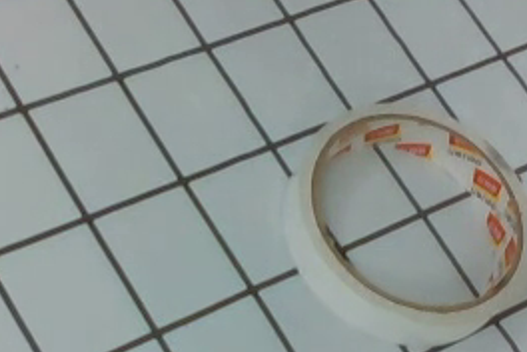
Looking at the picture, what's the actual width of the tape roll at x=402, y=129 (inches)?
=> It's about 3.4 inches across.
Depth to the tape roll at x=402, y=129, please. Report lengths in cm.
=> Depth: 43.8 centimetres.
